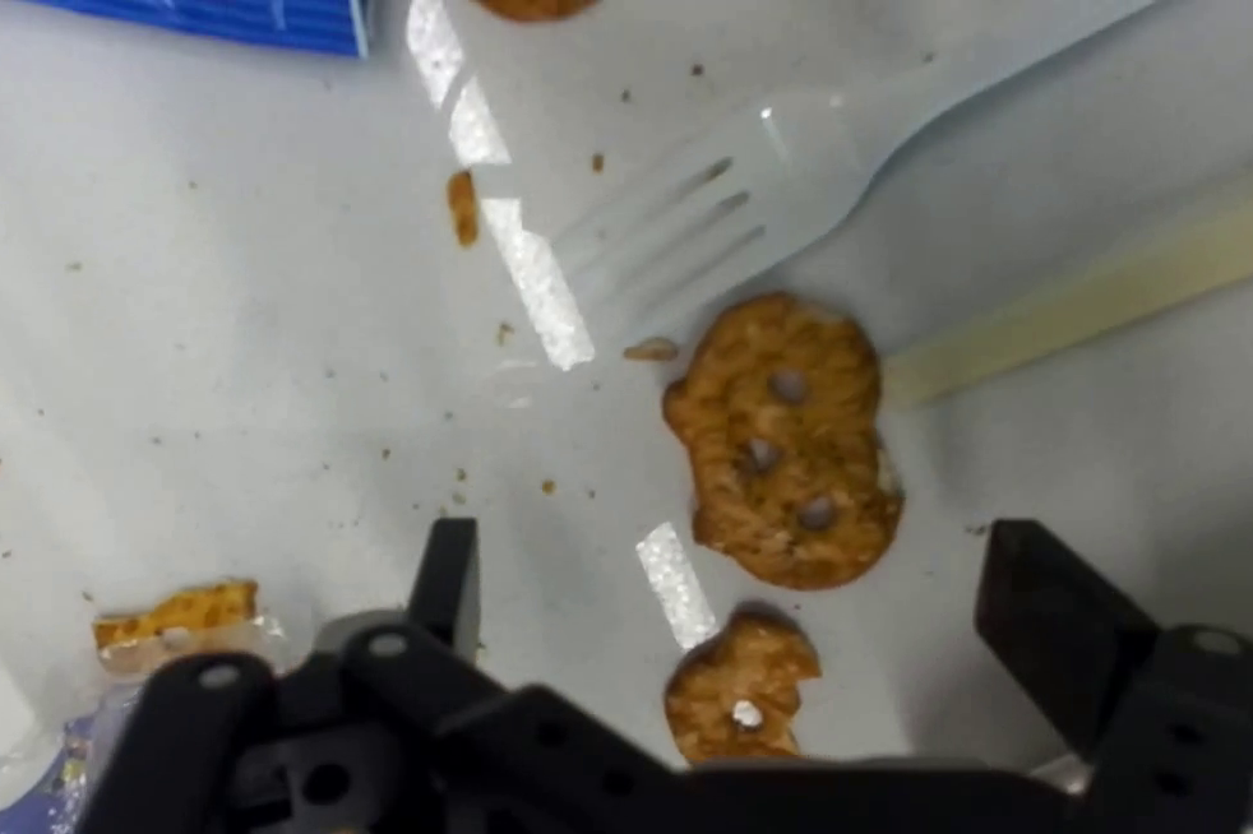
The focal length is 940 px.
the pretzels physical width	36 millimetres
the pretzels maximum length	60 millimetres
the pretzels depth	185 millimetres
